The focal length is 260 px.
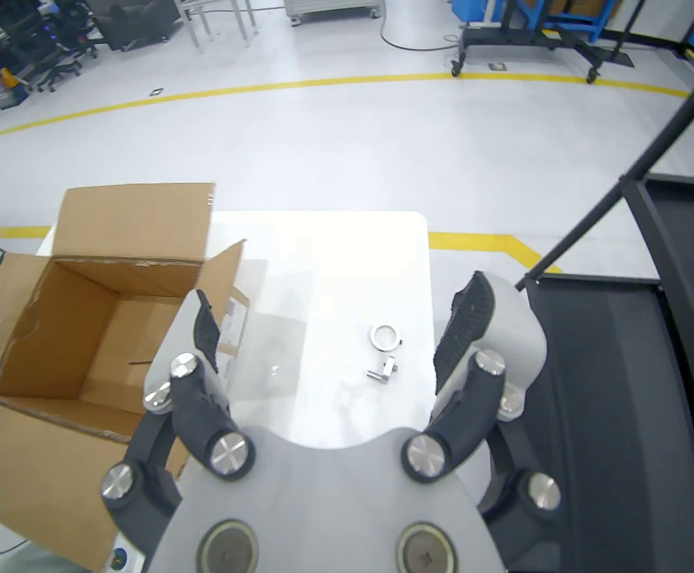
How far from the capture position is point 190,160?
1.652m

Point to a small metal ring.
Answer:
[385,336]

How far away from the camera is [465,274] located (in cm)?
111.1

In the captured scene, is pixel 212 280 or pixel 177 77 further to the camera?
pixel 177 77

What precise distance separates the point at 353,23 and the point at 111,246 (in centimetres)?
312.9

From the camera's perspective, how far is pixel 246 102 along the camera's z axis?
1883mm

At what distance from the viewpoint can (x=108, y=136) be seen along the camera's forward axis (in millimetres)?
1921

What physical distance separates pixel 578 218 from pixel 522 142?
1.861 ft

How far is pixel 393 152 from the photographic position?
1485 mm

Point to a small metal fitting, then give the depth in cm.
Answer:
(386, 373), 40.4 cm

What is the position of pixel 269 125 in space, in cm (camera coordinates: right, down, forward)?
(-47.1, -101.0, 172.1)

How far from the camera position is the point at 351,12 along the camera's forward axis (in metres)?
2.460

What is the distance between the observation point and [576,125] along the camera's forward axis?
144.2 cm

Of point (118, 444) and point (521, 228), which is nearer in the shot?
point (118, 444)

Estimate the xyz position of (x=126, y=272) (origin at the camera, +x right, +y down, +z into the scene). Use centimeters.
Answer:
(-34.6, -0.4, 40.8)

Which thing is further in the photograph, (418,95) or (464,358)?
(418,95)

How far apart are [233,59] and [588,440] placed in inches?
128.57

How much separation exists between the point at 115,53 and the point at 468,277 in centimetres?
446.7

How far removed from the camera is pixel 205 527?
46 mm

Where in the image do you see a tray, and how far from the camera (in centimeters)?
(608, 380), 54.0 centimeters
